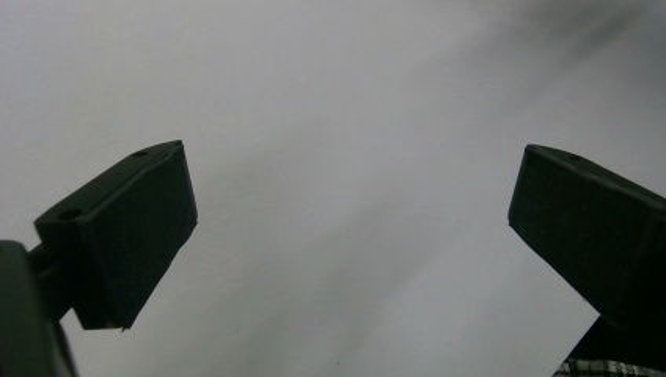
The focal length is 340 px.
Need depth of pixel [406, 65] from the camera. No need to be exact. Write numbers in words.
twenty-five centimetres

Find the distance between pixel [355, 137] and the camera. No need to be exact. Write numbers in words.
twenty-one centimetres

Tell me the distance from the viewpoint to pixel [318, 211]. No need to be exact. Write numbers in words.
eighteen centimetres

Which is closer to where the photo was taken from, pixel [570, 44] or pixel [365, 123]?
pixel [365, 123]

